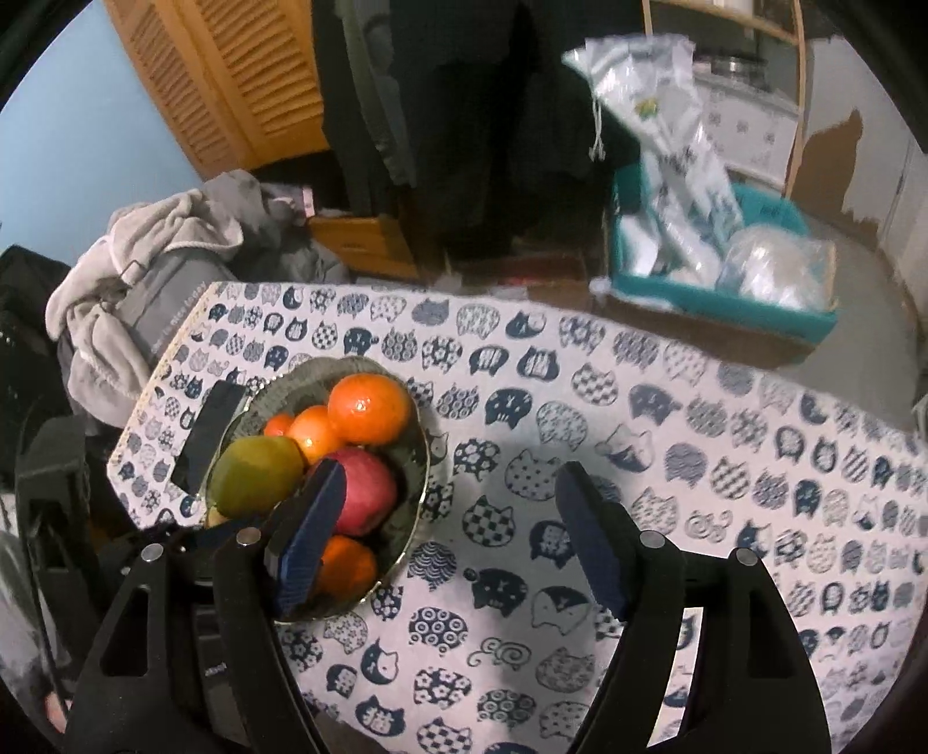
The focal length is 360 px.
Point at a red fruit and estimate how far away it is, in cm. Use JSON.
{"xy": [372, 485], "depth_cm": 24.5}
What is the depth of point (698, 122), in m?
0.32
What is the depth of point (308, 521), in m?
0.08
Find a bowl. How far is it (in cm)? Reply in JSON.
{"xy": [307, 385], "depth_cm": 37.7}
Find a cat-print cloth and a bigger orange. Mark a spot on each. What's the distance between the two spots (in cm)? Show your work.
Cat-print cloth: pixel (488, 648), depth ~ 19.4 cm
Bigger orange: pixel (369, 406), depth ~ 25.4 cm
Difference across the image ~ 18.6 cm
Depth difference = 25.4 - 19.4 = 6.0 cm
Straight-line distance = sqrt(difference across the image**2 + depth difference**2) = sqrt(18.6**2 + 6.0**2) = 19.5 cm
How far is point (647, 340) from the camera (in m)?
0.28
